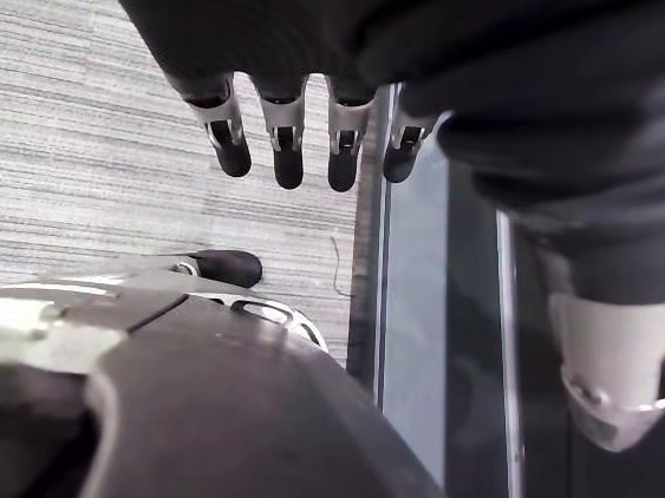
How far back is point (148, 300) relative to point (236, 427), as seen by the camera?
~0.104 m
distance from camera to the grey striped floor at (60, 150)?
~0.517 m
How far away from the viewer does point (525, 118) sit?
~0.062 m
How far off is point (287, 403) from whoever took this picture?
~0.100 m
How far from the camera would you say point (572, 482) is?
~0.511 m
I'd like the distance from the camera to point (363, 233).
~0.621 m
